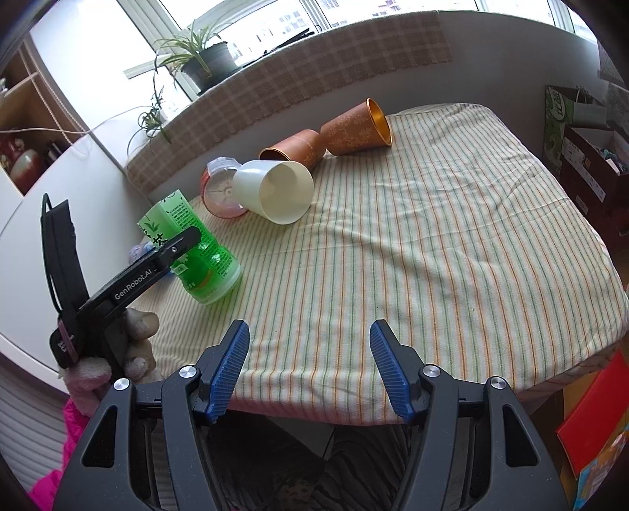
> In this picture, how far from the camera is the point at (x=460, y=368)?
1. 12 cm 2. 20 cm
1. 12 cm
> In this picture, how far from the camera is the point at (x=491, y=221)?
1. 99 cm 2. 17 cm 3. 30 cm 4. 55 cm
2. 17 cm
> Determine the distance from the green cup @ (x=205, y=256) to the point at (x=213, y=121).
1. 91 cm 2. 43 cm 3. 20 cm 4. 9 cm
2. 43 cm
> Work out how far the point at (x=494, y=189) is from the point at (x=460, y=368).
1. 18 cm 2. 9 cm
1. 18 cm
> Give the depth of the green cup @ (x=205, y=256) relative to the camera.
1. 10 cm 2. 33 cm 3. 15 cm 4. 22 cm
4. 22 cm
> what is distance of the point at (x=231, y=358) to the camera
1. 9 cm 2. 5 cm
1. 9 cm
